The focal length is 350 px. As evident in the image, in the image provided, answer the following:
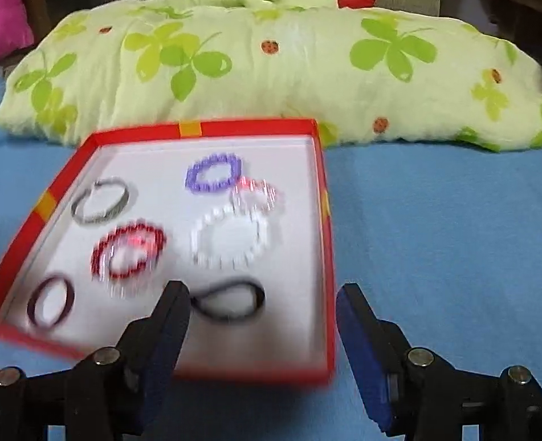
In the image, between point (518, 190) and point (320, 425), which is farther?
point (518, 190)

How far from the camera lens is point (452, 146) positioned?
1.230ft

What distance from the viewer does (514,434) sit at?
0.166 feet

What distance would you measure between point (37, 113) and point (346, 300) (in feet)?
1.454

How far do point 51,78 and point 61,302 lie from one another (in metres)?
0.310

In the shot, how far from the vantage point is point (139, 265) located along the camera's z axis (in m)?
0.258

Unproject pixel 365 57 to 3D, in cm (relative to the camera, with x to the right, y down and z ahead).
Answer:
(10.1, -17.0, 33.2)

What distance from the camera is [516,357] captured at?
0.192m

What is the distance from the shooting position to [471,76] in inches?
13.06

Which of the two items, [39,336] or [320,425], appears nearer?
[320,425]

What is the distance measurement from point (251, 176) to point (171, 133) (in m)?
0.117

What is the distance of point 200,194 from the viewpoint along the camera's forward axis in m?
0.316

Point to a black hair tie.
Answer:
[231, 311]

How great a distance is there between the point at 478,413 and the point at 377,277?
0.189 meters

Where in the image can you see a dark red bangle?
(35, 300)

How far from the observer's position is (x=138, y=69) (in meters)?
0.365

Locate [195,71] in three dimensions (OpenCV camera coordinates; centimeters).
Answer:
(-8.4, -16.5, 35.7)

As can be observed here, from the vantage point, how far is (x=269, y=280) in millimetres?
249
